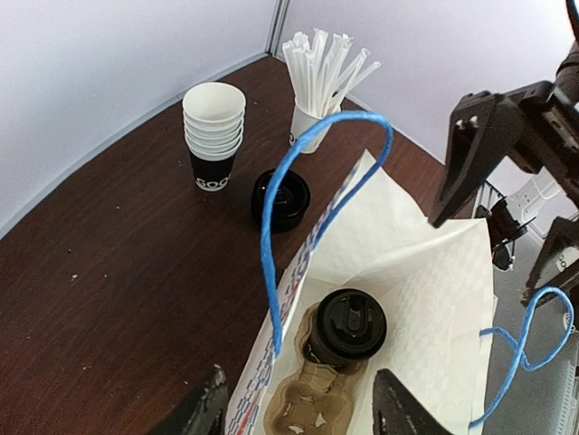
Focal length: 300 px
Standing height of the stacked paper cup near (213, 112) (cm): 17.4
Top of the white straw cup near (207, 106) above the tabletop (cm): 17.5
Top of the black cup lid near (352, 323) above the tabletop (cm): 13.1
